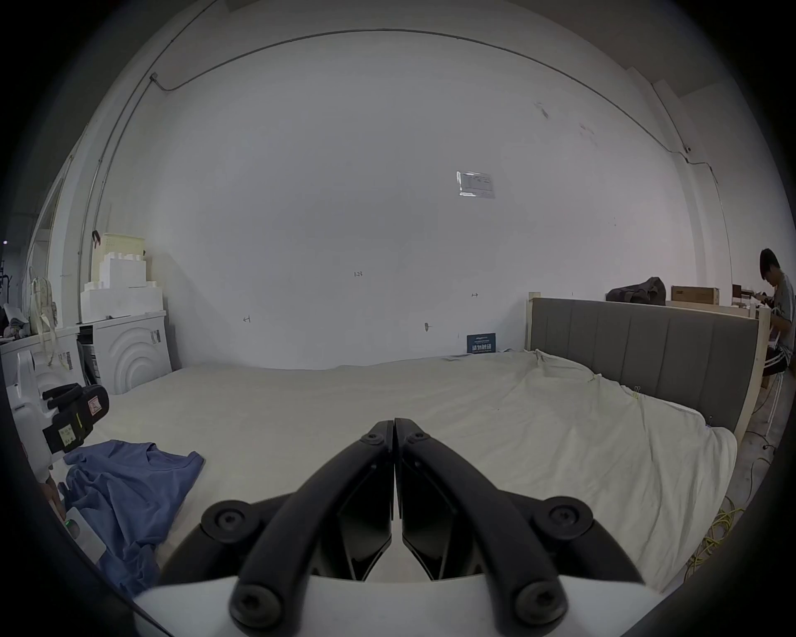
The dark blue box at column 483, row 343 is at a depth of 124.9cm.
